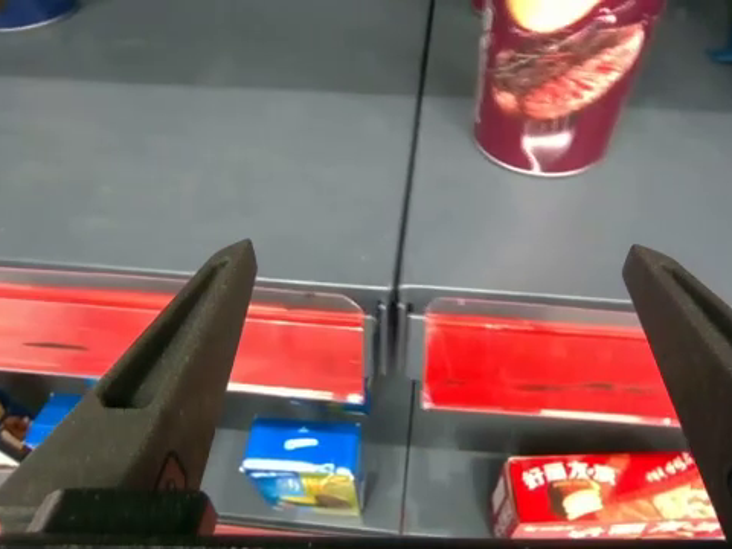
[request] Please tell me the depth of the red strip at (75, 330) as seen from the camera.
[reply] 211 millimetres
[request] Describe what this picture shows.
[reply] Two dark gripper fingers reach toward grey store shelves with red strips along the front edge, a maroon can on the upper shelf, and blue and red boxes below.
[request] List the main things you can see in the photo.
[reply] Gripper fingers, grey shelves, maroon can, red strips, blue box, red box
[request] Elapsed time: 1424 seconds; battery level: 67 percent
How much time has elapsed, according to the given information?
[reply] The elapsed time is 1424 seconds.
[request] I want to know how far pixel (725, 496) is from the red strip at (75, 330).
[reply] 222 millimetres
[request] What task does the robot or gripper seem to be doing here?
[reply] Possibly picking or placing shelf items
